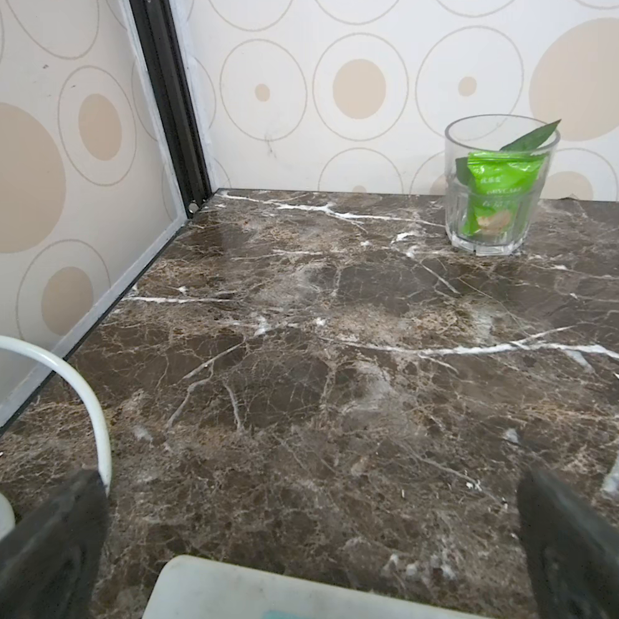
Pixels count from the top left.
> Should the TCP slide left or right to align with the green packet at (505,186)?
Right.
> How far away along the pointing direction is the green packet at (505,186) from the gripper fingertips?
0.247 m.
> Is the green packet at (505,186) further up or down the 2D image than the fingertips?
Up.
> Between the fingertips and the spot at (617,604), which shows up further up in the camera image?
The fingertips.
